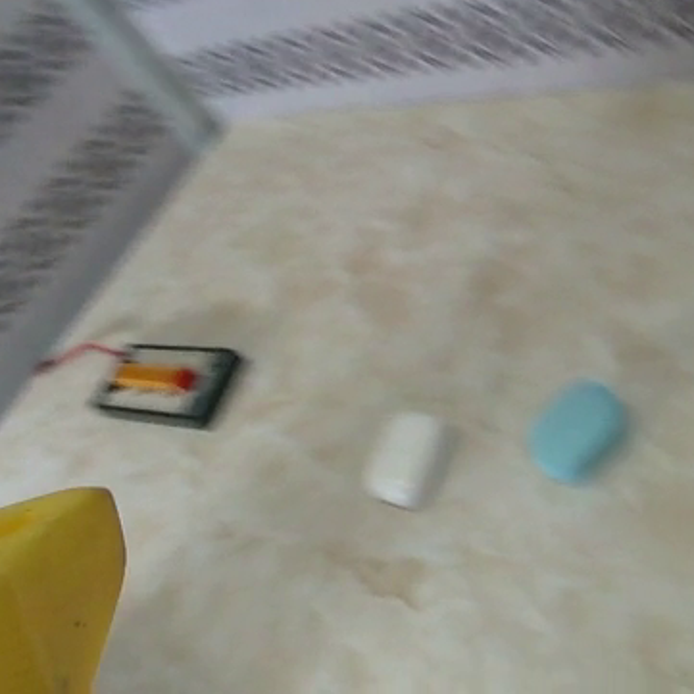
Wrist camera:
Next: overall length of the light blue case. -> 58 mm end to end.
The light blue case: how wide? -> Maybe 41 mm.
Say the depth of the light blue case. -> That's 422 mm.
